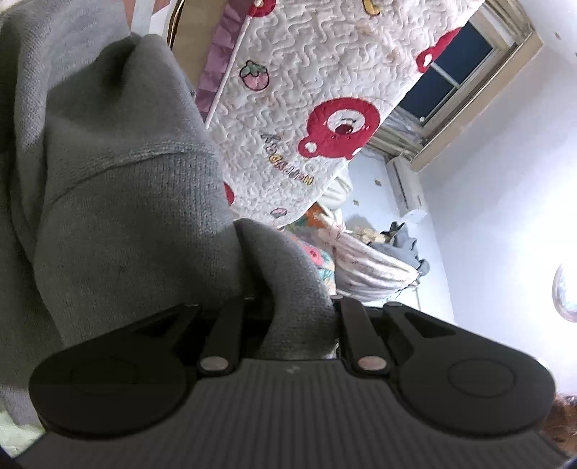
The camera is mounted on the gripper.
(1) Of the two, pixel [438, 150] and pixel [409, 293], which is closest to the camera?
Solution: Pixel [409, 293].
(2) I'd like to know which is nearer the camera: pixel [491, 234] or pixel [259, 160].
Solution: Pixel [259, 160].
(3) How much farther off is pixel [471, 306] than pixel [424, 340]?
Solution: About 1.97 meters.
